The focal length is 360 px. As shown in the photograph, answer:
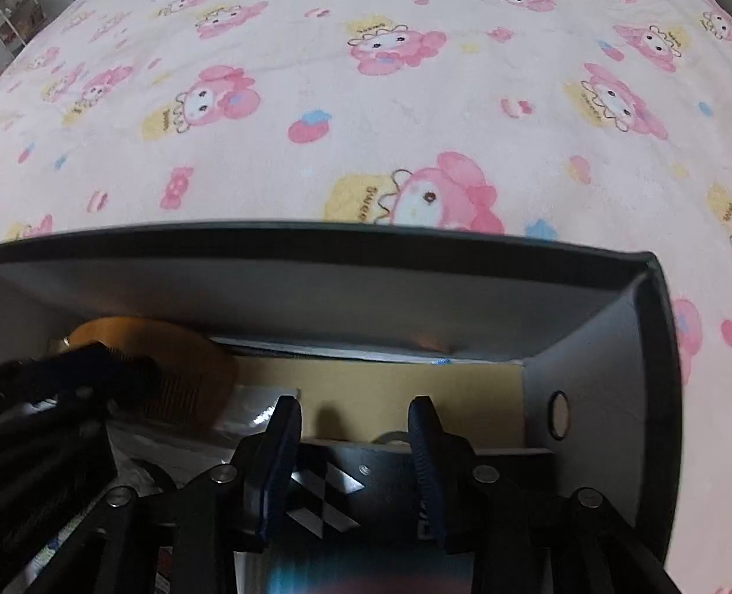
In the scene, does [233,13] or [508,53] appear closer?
[508,53]

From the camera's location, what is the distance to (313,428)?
0.141m

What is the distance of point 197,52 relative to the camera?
26.9 centimetres

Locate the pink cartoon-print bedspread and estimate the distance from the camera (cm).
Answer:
(359, 89), 22.7 cm

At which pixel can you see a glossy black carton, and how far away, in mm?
(359, 497), 112 mm

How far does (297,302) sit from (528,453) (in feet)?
0.327

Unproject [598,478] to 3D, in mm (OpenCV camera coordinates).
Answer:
(73, 55, 85)

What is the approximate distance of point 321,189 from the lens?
7.86 inches

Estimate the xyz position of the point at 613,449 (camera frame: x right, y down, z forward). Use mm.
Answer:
(73, 43, 80)

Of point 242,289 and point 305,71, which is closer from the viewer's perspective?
point 242,289

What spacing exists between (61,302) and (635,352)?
0.845 feet

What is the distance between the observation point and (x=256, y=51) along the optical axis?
25.6cm

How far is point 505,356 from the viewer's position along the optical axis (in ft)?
0.487

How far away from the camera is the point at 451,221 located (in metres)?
0.182

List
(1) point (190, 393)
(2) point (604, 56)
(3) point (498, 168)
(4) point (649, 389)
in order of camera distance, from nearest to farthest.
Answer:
(4) point (649, 389)
(1) point (190, 393)
(3) point (498, 168)
(2) point (604, 56)

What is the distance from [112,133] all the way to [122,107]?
38mm

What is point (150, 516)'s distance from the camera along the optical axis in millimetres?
59

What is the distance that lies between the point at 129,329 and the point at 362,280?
0.136m

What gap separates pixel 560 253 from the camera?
0.075 metres
